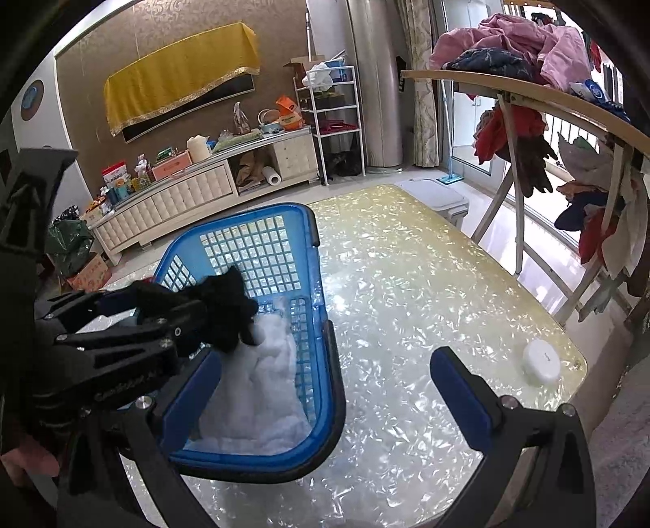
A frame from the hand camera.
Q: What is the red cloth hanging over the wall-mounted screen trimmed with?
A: The cloth is yellow, with a fringed trim.
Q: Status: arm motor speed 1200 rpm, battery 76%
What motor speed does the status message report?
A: 1200 rpm
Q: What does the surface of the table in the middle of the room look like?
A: It has a shiny, mottled pattern of pale flecks, a bit like mother-of-pearl.
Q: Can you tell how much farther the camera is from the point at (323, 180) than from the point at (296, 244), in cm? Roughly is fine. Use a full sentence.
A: The depth of the point at (323, 180) exceeds that of the point at (296, 244) by 137 centimeters.
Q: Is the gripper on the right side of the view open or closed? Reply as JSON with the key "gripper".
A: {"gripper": "open"}
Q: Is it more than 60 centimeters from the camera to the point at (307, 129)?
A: yes
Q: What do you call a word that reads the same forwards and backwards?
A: A palindrome
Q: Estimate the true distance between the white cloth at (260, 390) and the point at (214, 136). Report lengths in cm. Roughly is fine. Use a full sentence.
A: The direct distance between the white cloth at (260, 390) and the point at (214, 136) works out to 188 centimeters.
